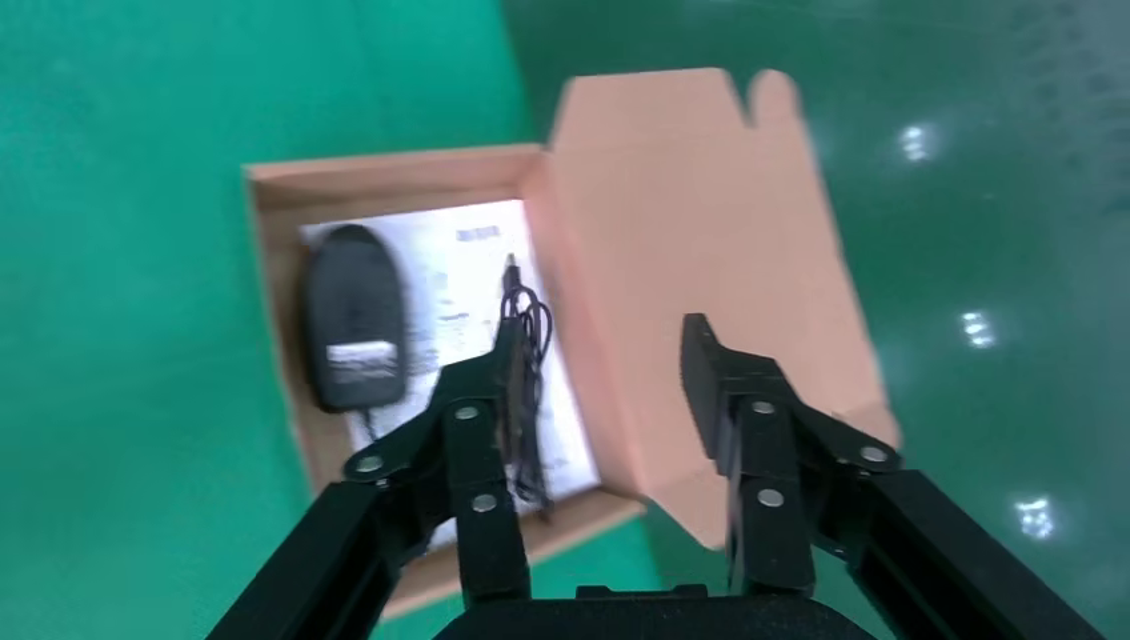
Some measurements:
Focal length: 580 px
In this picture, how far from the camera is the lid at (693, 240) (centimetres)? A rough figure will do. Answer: 42 centimetres
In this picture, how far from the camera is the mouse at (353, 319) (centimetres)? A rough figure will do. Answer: 32 centimetres
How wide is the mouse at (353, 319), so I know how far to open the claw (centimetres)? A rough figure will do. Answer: 5 centimetres
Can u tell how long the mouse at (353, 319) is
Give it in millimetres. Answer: 119 millimetres
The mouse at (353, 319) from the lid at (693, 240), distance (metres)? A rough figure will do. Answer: 0.24 metres
